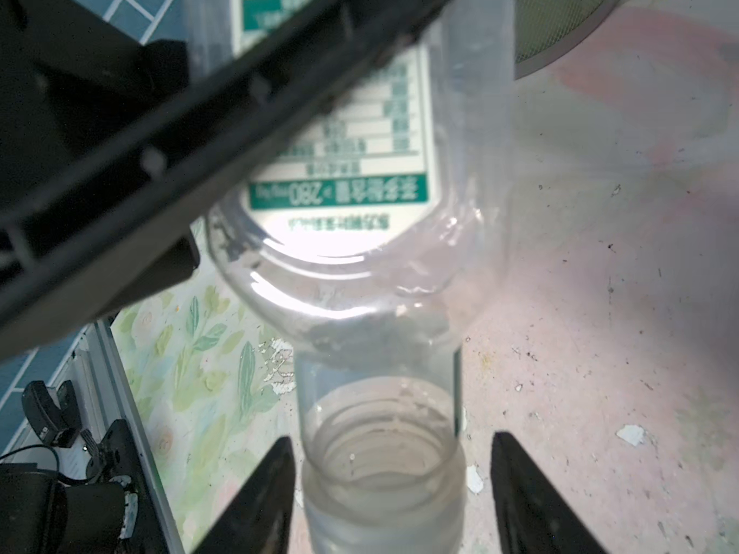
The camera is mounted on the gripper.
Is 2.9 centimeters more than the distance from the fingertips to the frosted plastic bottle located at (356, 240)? No.
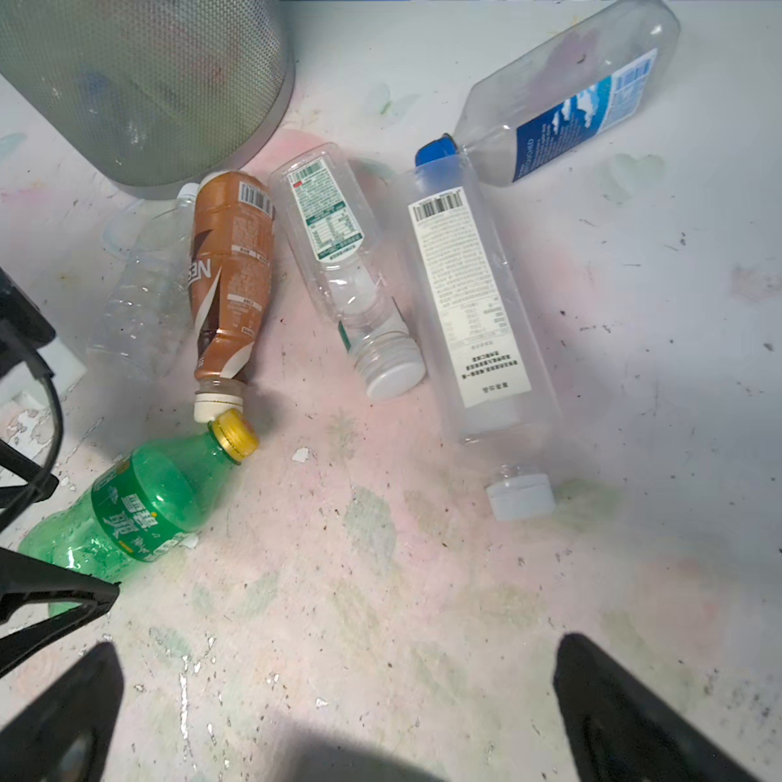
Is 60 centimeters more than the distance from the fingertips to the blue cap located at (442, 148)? Yes.
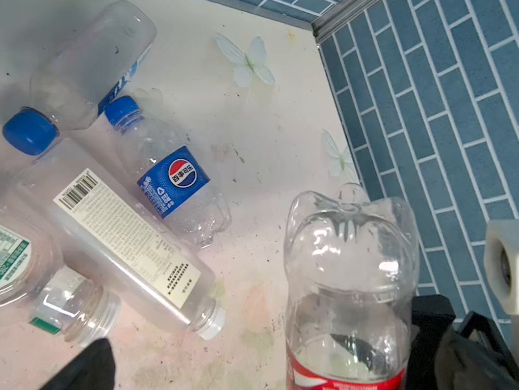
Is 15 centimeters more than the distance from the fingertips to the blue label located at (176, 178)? No.
